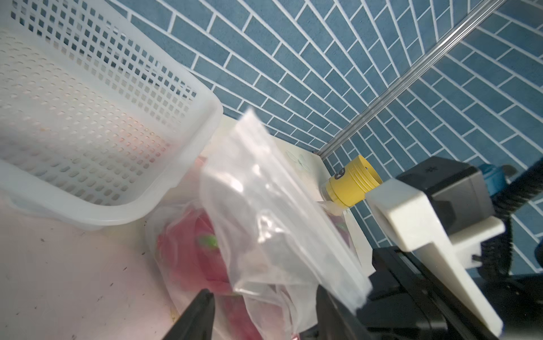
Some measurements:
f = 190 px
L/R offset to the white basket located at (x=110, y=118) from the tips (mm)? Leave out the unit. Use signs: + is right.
-239
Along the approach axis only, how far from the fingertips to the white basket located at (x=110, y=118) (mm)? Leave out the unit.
240
